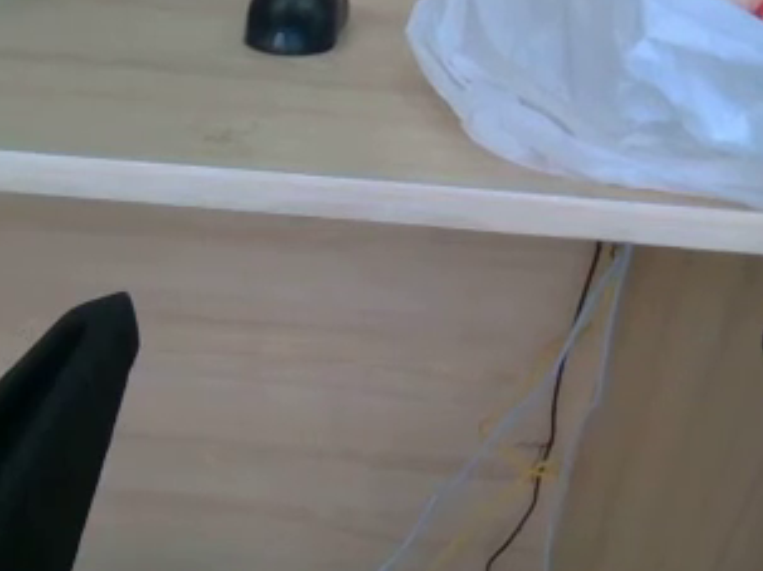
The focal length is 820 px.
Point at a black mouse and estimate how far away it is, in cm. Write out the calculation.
Location: (300, 1)
Edges: (248, 15), (346, 15)
Apparent size = 346 - 248 = 98 px
Real size ≈ 5.8 cm
Depth = focal length × real size / apparent size = 820 × 5.8 / 98 = 48.5 cm
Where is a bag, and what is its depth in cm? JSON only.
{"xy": [608, 74], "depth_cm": 30.4}
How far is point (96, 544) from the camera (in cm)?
128.9
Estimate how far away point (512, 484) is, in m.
1.12
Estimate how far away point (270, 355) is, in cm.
101.9
